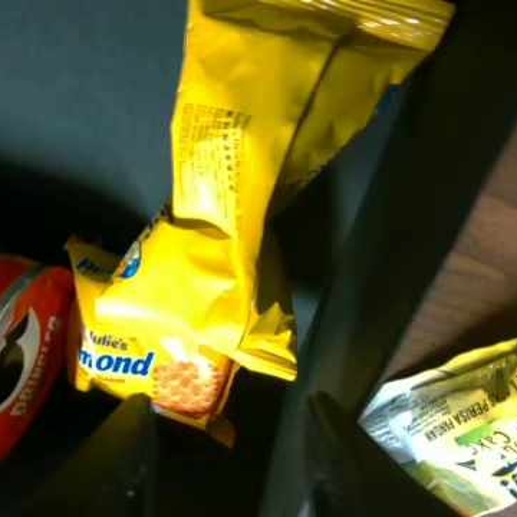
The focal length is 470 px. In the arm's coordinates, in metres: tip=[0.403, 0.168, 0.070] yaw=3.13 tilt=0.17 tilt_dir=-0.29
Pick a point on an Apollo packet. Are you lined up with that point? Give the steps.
Apollo packet: pixel (497, 417)
Where the gripper would land: (245, 334)
Offset right in the image ≈ 0.074 m
Offset up in the image ≈ -0.027 m
Image right, in the arm's axes = (cos(yaw), sin(yaw)) = (cos(3.13), sin(3.13)) = (-1.000, 0.012)
Image up, in the arm's axes = (-sin(yaw), cos(yaw)) = (-0.012, -1.000)
Move = offset right · image right + offset up · image up = 0.074 · (-1.000, 0.012) + (-0.027) · (-0.012, -1.000) = (-0.074, 0.028) m
Target = tip + move = (0.403, 0.168) + (-0.074, 0.028) = (0.329, 0.196) m
Length of the move = √((-0.074)² + 0.028²) = 0.079 m
Lined up (within 0.02 m)? 0.079 ≥ 0.02, so no
